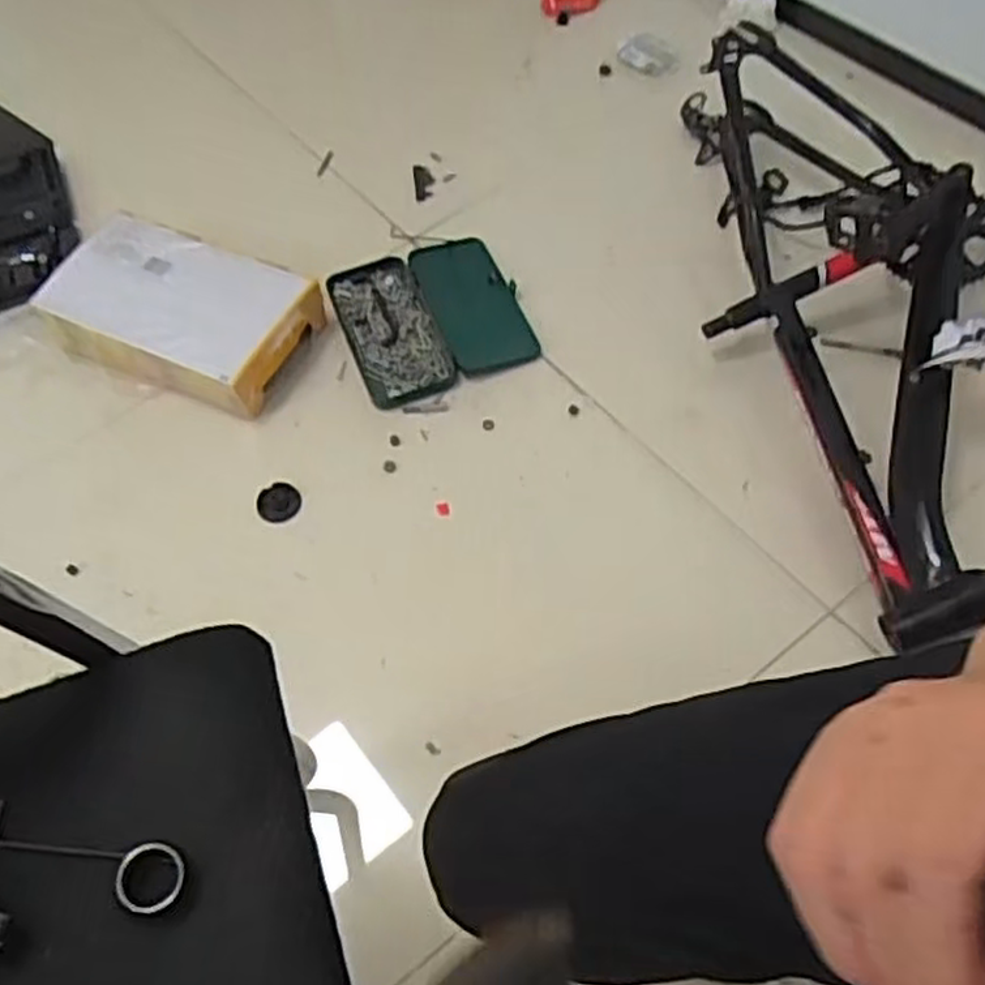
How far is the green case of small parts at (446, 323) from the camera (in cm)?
125.0
